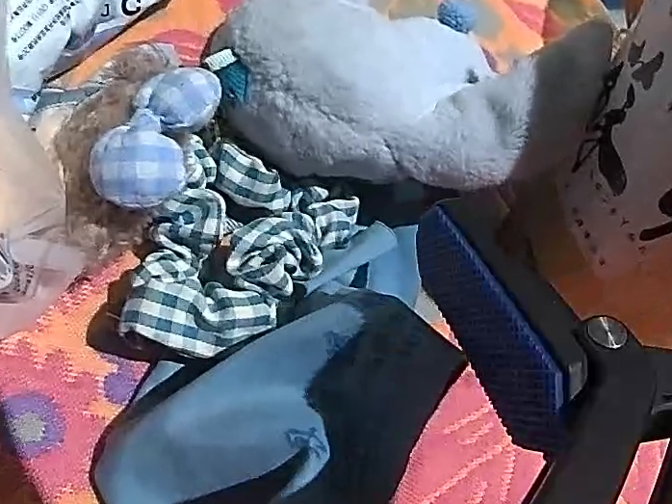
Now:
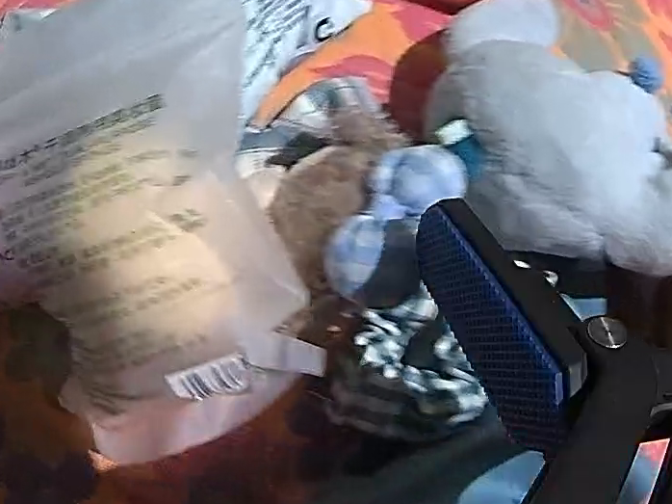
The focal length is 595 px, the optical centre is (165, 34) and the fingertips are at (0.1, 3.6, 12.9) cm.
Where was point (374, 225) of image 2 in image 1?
[128, 131]
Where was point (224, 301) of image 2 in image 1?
out of view
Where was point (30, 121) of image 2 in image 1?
out of view
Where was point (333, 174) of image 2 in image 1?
[106, 101]
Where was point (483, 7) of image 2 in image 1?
out of view
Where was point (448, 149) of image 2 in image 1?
[209, 70]
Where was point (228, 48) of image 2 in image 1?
out of view
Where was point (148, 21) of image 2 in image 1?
out of view
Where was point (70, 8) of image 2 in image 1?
out of view
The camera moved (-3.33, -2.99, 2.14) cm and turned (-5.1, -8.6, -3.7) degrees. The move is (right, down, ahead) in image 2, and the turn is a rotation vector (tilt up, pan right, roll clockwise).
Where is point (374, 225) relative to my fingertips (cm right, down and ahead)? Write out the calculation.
Match in image 1: (128, 131)
Lens distortion: too large to triangulate
Depth ≈ 11.4 cm
Right of the camera ≈ 4.3 cm
Down from the camera ≈ 4.0 cm
From the fingertips = (right, down, depth) - fingertips = (4.3, 4.0, 11.4) - (0.1, 3.6, 12.9) = (4.2, 0.4, -1.5) cm
Between the fingers? maybe
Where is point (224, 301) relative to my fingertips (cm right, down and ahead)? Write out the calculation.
Match in image 1: out of view, so can't triangulate
Depth ≈ 10.3 cm
Right of the camera ≈ 1.1 cm
Down from the camera ≈ 5.0 cm
From the fingertips = (right, down, depth) - fingertips = (1.1, 5.0, 10.3) - (0.1, 3.6, 12.9) = (1.0, 1.4, -2.6) cm
Between the fingers? maybe
